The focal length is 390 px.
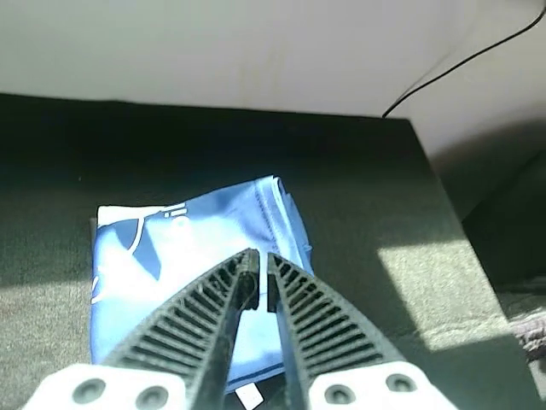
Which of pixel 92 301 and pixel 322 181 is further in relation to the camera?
pixel 322 181

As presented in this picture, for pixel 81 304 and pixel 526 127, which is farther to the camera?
pixel 526 127

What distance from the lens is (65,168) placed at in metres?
0.384

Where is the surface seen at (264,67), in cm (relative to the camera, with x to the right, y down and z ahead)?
(-0.6, -14.5, 42.5)

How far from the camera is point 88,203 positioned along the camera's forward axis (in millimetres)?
374

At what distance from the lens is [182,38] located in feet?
1.227

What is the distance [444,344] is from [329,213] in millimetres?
185

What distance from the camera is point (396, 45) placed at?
0.423 m

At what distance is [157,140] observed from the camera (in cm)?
43.3

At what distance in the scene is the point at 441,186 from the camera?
0.538 meters

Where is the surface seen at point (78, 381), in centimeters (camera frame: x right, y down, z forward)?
(-3.6, 3.5, 7.4)

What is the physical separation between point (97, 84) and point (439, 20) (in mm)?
362

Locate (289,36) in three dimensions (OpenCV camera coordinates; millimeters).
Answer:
(20, -163, 388)

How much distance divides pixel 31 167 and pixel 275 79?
0.882ft

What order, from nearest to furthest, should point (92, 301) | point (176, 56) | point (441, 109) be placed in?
point (92, 301) → point (176, 56) → point (441, 109)

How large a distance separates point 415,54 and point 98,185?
1.218 feet

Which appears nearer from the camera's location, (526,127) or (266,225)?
(266,225)

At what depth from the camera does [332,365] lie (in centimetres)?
8.4

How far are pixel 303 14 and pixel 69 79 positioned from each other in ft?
0.802

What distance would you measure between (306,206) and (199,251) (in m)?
0.174

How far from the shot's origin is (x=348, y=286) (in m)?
0.417

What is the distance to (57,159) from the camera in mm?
386

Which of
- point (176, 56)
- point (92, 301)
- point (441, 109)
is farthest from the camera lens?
point (441, 109)
